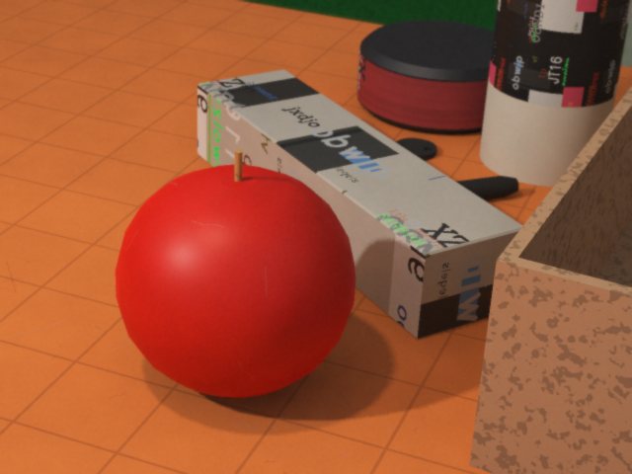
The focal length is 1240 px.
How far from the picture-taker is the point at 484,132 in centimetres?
59.4

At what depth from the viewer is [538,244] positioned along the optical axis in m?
0.381

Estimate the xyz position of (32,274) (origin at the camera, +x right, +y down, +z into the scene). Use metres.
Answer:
(-0.111, 0.015, 0.485)

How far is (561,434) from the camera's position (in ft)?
1.220

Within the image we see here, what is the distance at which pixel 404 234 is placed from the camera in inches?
17.75

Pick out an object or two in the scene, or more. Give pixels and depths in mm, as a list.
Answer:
- can [426, 75]: 609 mm

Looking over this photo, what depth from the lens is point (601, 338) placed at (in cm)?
35.2

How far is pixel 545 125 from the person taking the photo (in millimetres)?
564

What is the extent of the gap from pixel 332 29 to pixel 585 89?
0.243 m

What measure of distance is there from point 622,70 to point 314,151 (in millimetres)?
284

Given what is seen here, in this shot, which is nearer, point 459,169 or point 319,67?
point 459,169

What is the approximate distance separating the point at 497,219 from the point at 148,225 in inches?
5.57

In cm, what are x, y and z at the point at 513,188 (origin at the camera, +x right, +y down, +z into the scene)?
(9.0, -2.2, 56.1)

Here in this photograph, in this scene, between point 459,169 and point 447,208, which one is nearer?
point 447,208

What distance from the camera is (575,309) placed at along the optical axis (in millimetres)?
352

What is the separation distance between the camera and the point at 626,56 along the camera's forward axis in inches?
104.59

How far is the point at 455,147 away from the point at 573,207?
20.1 centimetres

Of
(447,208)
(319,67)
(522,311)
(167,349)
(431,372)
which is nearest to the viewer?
(522,311)
